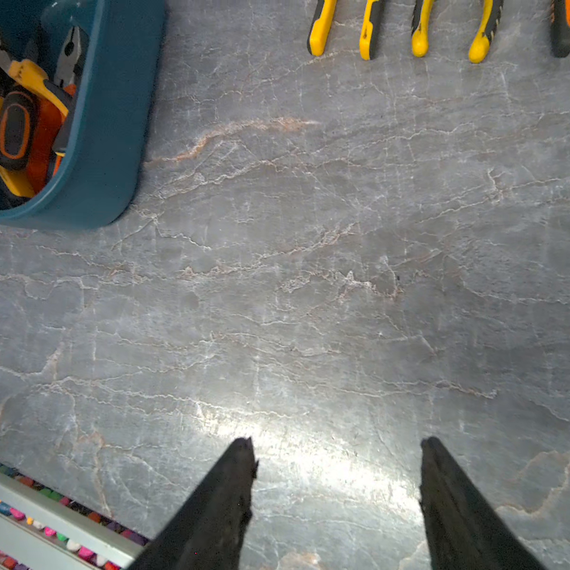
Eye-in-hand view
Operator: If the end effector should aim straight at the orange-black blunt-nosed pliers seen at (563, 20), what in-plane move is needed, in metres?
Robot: Right by 0.143m; up by 0.133m.
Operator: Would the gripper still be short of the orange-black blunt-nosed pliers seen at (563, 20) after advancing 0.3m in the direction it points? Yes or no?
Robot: No.
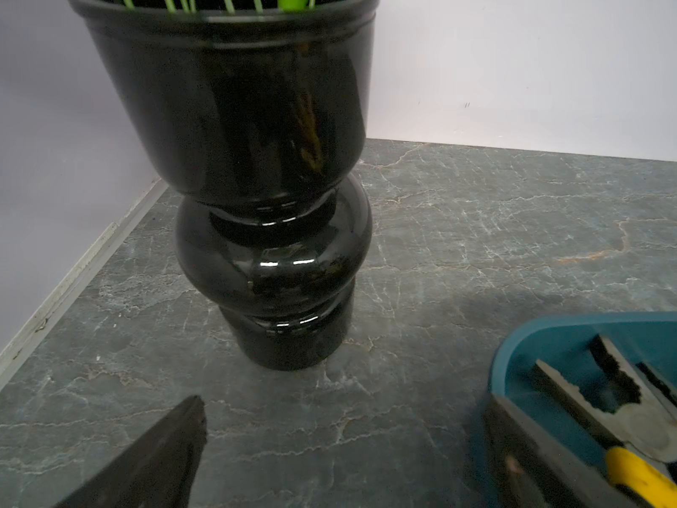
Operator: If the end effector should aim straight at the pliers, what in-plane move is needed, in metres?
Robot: Right by 0.136m; down by 0.035m.
